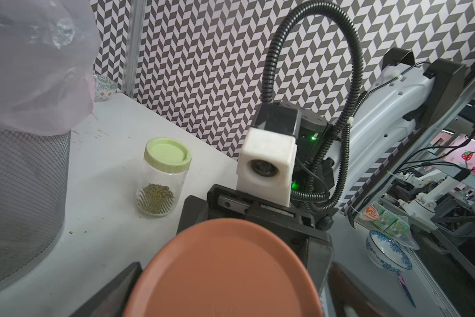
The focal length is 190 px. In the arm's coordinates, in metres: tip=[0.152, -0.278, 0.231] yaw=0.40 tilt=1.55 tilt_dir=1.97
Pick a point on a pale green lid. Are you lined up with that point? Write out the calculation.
Pale green lid: at (167, 155)
Where the gripper would land if it went straight down: (226, 266)
Offset right in the image ≈ -0.075 m
Offset up in the image ≈ 0.229 m
Image right, in the arm's axes = (cos(yaw), sin(yaw)) = (cos(0.40), sin(0.40)) = (0.921, 0.389)
Image up, in the arm's axes = (-sin(yaw), cos(yaw)) = (-0.389, 0.921)
Move = offset right × image right + offset up × image up = -0.075 × (0.921, 0.389) + 0.229 × (-0.389, 0.921) = (-0.158, 0.182) m
New position = tip + move = (0.152, -0.278) + (-0.158, 0.182) = (-0.006, -0.096) m
Distance to move = √((-0.158)² + 0.182²) = 0.241 m
Lined up (within 0.02 m)? 0.241 ≥ 0.02, so no
